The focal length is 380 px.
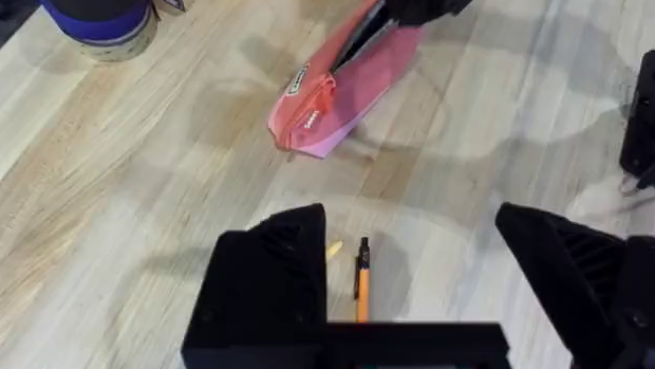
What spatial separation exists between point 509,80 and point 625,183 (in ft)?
0.645

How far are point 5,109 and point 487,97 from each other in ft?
1.774

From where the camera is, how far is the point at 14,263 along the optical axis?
1.155 feet

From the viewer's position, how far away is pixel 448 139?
18.37 inches

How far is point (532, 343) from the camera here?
418 mm

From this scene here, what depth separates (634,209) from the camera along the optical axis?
48.6 centimetres

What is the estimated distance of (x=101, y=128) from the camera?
39.8cm

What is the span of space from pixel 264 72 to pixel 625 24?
1.757ft

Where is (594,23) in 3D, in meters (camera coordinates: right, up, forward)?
(0.385, 0.232, 0.559)

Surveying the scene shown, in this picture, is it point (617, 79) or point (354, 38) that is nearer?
point (354, 38)

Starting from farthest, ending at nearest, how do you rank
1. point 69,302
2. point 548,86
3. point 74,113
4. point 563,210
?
point 548,86 → point 563,210 → point 74,113 → point 69,302

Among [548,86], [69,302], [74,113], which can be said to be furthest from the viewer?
[548,86]

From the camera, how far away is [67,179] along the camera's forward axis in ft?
1.245

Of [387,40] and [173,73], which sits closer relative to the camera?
[387,40]

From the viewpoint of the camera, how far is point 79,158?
15.23 inches

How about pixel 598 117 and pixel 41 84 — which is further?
pixel 598 117

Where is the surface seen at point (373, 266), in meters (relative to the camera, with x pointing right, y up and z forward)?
(0.049, -0.088, 0.410)

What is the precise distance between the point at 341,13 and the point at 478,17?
190 millimetres

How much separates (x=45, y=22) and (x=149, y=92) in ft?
0.448

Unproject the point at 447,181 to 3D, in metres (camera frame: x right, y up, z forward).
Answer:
(0.140, 0.004, 0.451)

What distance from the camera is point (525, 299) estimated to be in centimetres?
42.9

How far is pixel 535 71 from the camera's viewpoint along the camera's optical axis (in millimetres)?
517

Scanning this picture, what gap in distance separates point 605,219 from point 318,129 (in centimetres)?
37.6
